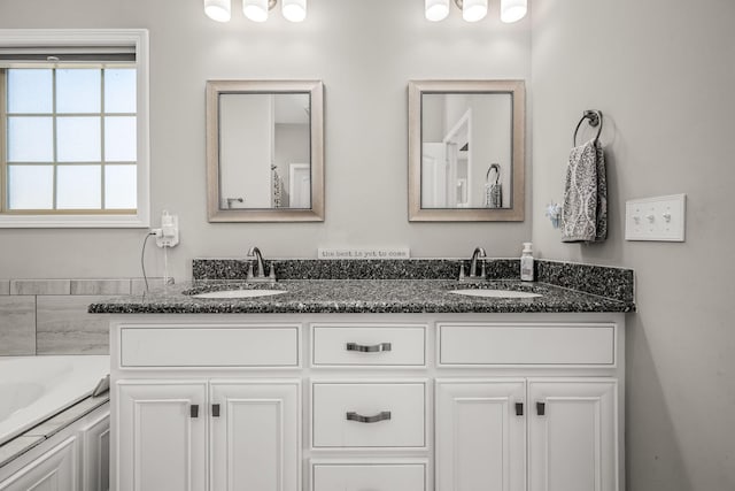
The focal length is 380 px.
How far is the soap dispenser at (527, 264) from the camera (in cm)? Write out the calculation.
Endpoints: (527, 242), (526, 281)
Real size ≈ 17.3 cm
Size in pixels = √((527 − 526)² + (281 − 242)²) = 39 px
Depth = focal length × real size / size in pixels = 380 × 17.3 / 39 = 168.6 cm
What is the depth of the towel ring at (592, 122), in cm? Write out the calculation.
Endpoints: (601, 111), (572, 146)
Real size ≈ 15.2 cm
Size in pixels = √((601 − 572)² + (146 − 111)²) = 45 px
Depth = focal length × real size / size in pixels = 380 × 15.2 / 45 = 128.4 cm
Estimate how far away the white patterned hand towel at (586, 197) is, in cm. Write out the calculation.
Endpoints: (586, 142), (583, 242)
Real size ≈ 32.4 cm
Size in pixels = √((586 − 583)² + (242 − 142)²) = 100 px
Depth = focal length × real size / size in pixels = 380 × 32.4 / 100 = 123.1 cm
